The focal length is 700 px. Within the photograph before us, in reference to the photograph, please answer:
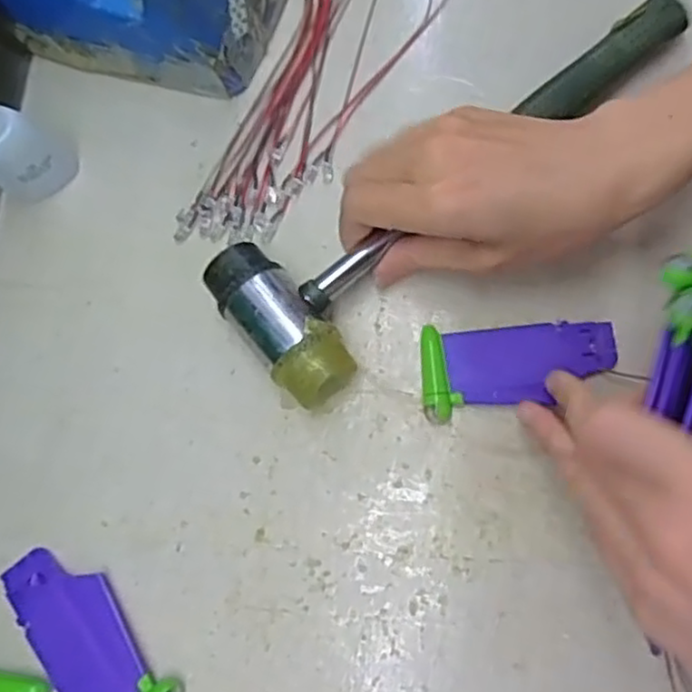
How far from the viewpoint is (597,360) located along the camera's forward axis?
31.4cm

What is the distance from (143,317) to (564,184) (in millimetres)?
207

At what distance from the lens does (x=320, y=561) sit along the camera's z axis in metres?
0.317

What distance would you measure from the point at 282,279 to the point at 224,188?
0.070 metres

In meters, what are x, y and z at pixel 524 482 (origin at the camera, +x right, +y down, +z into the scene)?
(0.082, 0.060, 0.312)

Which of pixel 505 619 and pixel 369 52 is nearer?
pixel 505 619

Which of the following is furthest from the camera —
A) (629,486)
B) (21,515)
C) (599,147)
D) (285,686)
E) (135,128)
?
(135,128)

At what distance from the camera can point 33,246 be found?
1.217ft

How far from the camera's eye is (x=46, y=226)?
1.223 ft

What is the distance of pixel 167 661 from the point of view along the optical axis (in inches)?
12.45

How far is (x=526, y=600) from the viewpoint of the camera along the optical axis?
0.986 ft

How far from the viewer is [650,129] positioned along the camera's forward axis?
10.77 inches

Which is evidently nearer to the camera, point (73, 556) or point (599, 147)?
point (599, 147)

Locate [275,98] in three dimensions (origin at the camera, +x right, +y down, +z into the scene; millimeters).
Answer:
(-34, -131, 368)

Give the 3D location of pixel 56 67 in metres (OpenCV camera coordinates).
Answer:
(-0.152, -0.151, 0.392)

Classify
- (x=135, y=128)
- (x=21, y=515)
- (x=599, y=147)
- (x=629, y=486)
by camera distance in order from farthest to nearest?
(x=135, y=128), (x=21, y=515), (x=599, y=147), (x=629, y=486)

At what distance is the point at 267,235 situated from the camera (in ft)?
1.163

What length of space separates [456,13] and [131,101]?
18.1 centimetres

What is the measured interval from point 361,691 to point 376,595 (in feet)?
0.122

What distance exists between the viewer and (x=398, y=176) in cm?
29.0

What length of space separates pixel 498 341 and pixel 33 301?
22.7cm

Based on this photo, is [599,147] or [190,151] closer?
[599,147]

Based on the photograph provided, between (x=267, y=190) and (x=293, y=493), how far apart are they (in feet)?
0.485
